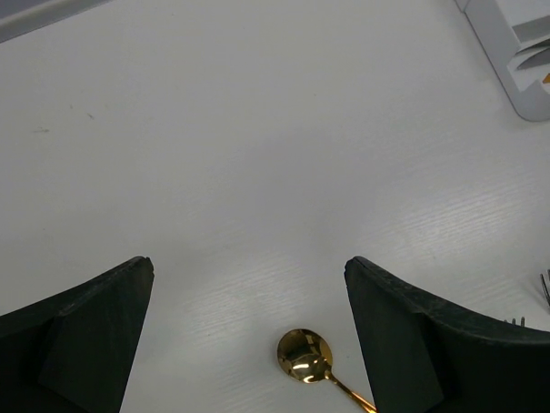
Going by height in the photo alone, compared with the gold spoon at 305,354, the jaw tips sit higher.
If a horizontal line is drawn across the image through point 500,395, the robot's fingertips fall above it.
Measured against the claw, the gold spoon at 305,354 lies right.
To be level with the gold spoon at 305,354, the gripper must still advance 11 mm.
